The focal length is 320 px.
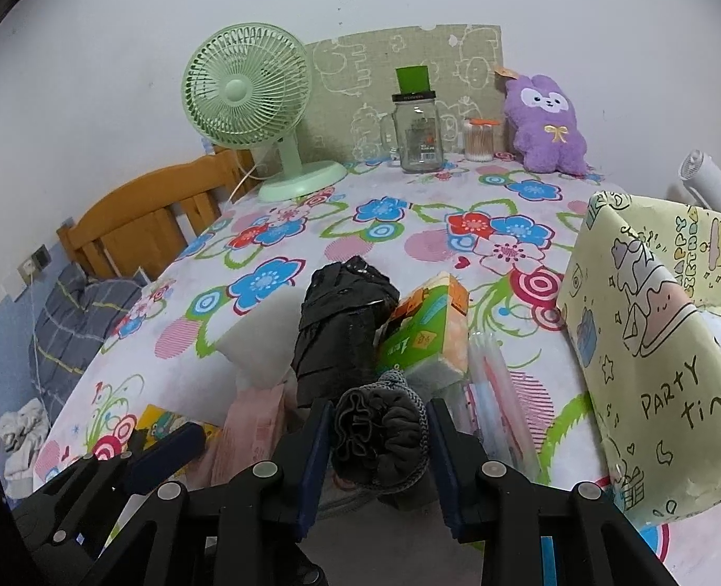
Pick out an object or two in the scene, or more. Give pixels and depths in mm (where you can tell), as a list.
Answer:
- purple plush toy (546, 125): 423 mm
- grey scrunchie (381, 439): 104 mm
- green desk fan (255, 109): 410 mm
- pale yellow gift bag (669, 355)
- rolled black cloth (342, 329): 162 mm
- green lid (413, 80): 433 mm

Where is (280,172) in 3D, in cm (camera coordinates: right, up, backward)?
(-18.2, 27.5, -68.4)

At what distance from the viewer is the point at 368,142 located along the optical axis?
24.89 inches

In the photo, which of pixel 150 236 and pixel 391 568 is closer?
pixel 391 568

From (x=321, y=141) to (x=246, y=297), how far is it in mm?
473

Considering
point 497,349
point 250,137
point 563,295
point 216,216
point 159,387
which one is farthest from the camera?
point 216,216

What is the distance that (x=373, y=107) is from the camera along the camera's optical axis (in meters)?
0.584

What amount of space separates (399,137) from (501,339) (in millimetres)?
410

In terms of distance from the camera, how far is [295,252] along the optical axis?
36.0cm

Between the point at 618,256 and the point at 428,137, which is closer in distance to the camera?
the point at 618,256

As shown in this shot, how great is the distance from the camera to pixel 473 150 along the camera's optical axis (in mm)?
534

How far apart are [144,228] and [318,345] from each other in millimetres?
927

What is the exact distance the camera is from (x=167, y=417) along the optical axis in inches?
6.78

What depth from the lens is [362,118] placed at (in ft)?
1.973

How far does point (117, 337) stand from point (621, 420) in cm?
46.6

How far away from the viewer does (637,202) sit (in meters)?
0.133

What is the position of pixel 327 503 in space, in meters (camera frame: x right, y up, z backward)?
(-0.018, -0.104, -0.136)

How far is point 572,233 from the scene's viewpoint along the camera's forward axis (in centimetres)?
29.0
